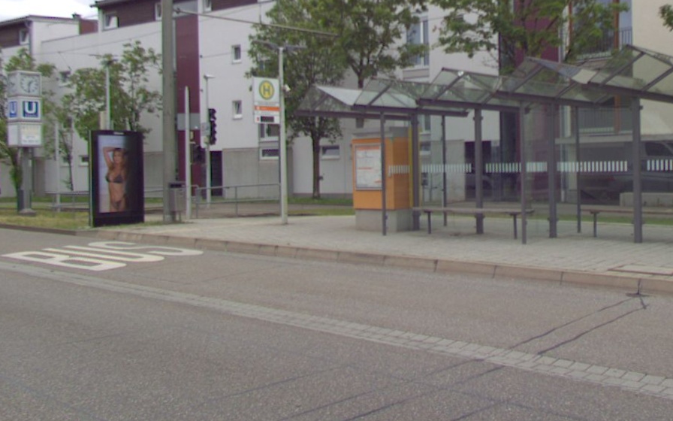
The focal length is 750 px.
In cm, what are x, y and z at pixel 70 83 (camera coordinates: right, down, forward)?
(-1593, -748, 4658)

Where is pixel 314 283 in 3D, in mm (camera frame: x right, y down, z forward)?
(-278, 945, 10236)

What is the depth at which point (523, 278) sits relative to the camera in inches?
371

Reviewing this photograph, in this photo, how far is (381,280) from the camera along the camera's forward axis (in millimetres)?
10069

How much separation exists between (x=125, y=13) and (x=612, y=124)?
89.8ft

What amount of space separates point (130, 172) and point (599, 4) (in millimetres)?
14021

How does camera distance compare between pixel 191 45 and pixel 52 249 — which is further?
pixel 191 45

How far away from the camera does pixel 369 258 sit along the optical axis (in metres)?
11.4

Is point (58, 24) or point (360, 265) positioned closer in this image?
point (360, 265)

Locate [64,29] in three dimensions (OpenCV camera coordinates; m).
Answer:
(-17.44, -11.36, 49.53)

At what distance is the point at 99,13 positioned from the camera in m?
43.8

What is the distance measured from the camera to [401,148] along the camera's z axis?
14381mm

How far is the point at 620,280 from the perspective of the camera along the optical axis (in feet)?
27.9

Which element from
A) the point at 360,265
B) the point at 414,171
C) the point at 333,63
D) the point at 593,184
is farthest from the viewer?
the point at 333,63

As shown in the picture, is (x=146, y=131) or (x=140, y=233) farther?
(x=146, y=131)

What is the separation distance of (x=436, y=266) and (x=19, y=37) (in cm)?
4553

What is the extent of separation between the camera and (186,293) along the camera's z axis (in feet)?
33.0

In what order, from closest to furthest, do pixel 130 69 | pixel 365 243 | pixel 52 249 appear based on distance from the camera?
pixel 365 243
pixel 52 249
pixel 130 69

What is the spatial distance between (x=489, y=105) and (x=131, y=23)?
108 ft

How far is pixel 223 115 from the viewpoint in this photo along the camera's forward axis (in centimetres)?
3827

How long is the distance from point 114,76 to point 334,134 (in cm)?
1229

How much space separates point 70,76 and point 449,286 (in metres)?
41.9

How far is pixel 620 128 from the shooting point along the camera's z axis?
2611 centimetres
